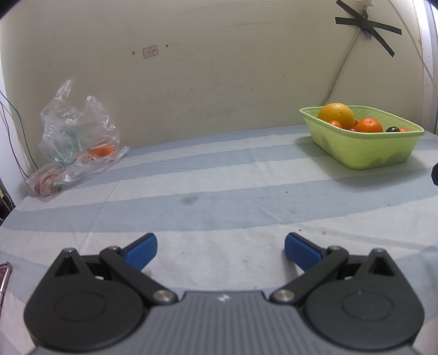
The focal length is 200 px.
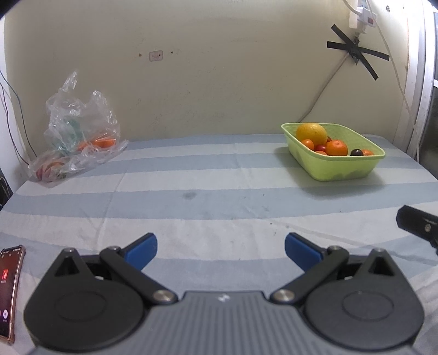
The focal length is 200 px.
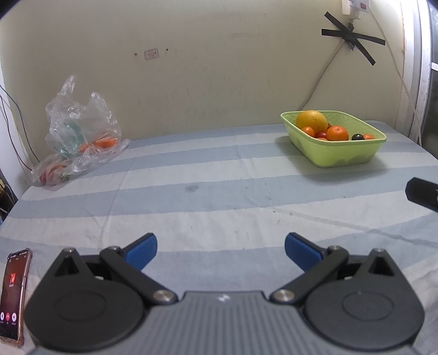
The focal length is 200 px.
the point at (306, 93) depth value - 46.0 centimeters
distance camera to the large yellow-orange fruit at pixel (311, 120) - 34.3 centimeters
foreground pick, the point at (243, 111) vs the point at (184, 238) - the point at (184, 238)
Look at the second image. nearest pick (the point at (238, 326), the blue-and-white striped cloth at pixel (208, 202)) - the point at (238, 326)
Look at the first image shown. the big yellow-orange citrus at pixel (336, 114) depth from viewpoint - 26.5 centimeters
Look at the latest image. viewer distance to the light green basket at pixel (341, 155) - 28.1 centimeters
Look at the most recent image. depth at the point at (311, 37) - 36.4 centimeters
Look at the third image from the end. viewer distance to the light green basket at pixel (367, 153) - 19.6 centimeters
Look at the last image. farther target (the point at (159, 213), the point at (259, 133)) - the point at (259, 133)
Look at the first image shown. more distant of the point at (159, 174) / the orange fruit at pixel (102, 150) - the orange fruit at pixel (102, 150)
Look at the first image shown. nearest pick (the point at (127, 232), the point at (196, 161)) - the point at (127, 232)
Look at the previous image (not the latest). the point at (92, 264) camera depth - 7.7 centimeters
